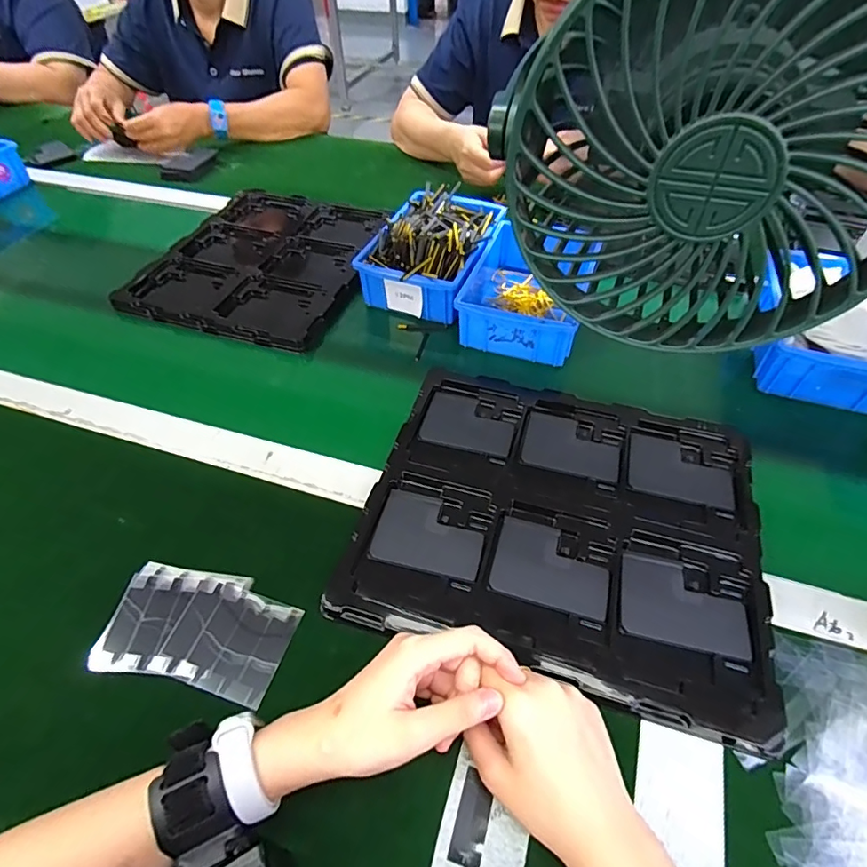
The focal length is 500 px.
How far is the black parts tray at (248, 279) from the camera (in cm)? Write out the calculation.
Edge pixels: (111, 303), (385, 214)
Physical size ≈ 41.5 cm
Size in the image = √((385 − 111)² + (303 − 214)²) = 288 px
Depth = focal length × physical size / size in the image = 500 × 41.5 / 288 = 72.0 cm
